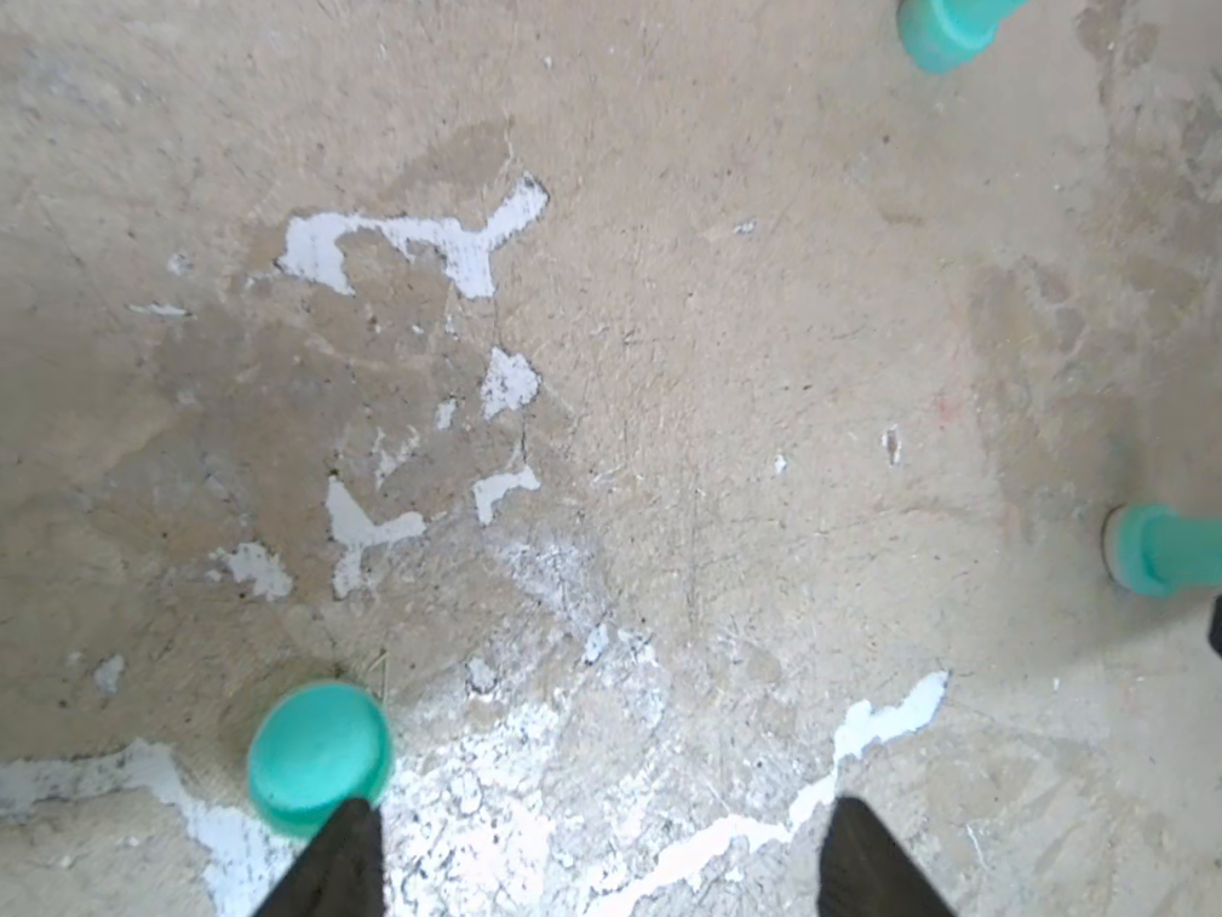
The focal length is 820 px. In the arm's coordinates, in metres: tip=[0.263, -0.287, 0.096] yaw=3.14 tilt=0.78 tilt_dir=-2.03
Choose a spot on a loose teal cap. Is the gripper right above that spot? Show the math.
Loose teal cap: pixel (321, 757)
Spot straight below the gripper: (450, 728)
Offset right in the picture ~ -0.026 m
Offset up in the picture ~ -0.002 m
Picture right, in the arm's axes = (cos(yaw), sin(yaw)) = (cos(3.14), sin(3.14)) = (-1.000, 0.002)
Picture up, in the arm's axes = (-sin(yaw), cos(yaw)) = (-0.002, -1.000)
Move = offset right * picture right + offset up * picture up = -0.026 * (-1.000, 0.002) + (-0.002) * (-0.002, -1.000) = (0.026, 0.002) m
New position = tip + move = (0.263, -0.287) + (0.026, 0.002) = (0.289, -0.285) m
Length of the move = sqrt(0.026**2 + 0.002**2) = 0.026 m
Lined up (within 0.02 m)? 0.026 >= 0.02, so no
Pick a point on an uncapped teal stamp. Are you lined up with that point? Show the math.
Uncapped teal stamp: pixel (1175, 550)
Spot straight below the gripper: (450, 728)
Offset right in the picture ~ 0.205 m
Offset up in the picture ~ 0.035 m
Picture right, in the arm's axes = (cos(yaw), sin(yaw)) = (cos(3.14), sin(3.14)) = (-1.000, 0.002)
Picture up, in the arm's axes = (-sin(yaw), cos(yaw)) = (-0.002, -1.000)
Move = offset right * picture right + offset up * picture up = 0.205 * (-1.000, 0.002) + 0.035 * (-0.002, -1.000) = (-0.205, -0.035) m
New position = tip + move = (0.263, -0.287) + (-0.205, -0.035) = (0.058, -0.322) m
Length of the move = sqrt((-0.205)**2 + (-0.035)**2) = 0.208 m
Lined up (within 0.02 m)? 0.208 >= 0.02, so no
